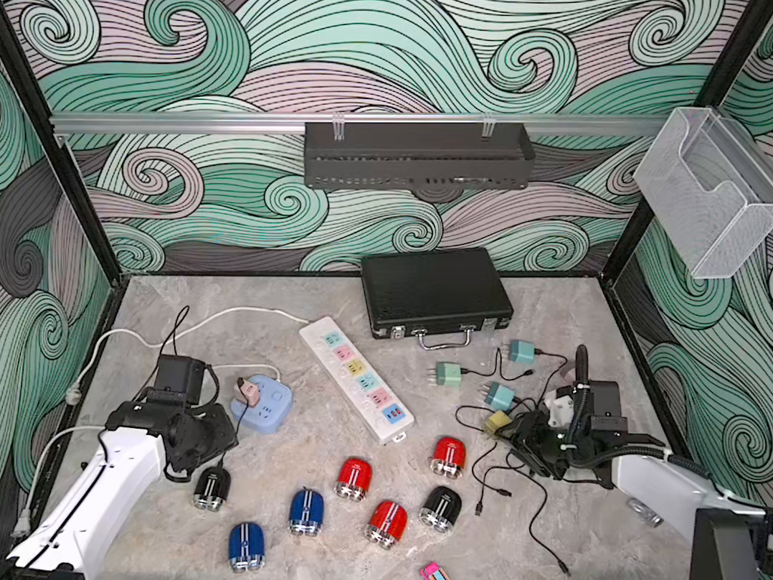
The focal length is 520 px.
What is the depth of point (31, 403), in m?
0.956
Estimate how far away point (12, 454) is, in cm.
89.7
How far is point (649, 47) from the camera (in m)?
0.880
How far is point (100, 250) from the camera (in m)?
1.191
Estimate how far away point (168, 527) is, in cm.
86.5
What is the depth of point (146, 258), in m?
1.251
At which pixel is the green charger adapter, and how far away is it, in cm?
(448, 375), 103.4 cm
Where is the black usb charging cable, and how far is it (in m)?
(498, 370), 1.056 m
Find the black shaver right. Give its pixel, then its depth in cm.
(441, 509), 84.7 cm
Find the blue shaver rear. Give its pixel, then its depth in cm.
(306, 505), 85.6 cm
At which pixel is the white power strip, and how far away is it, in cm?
(389, 416), 96.2 cm
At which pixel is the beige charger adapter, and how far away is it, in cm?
(248, 393), 94.2 cm
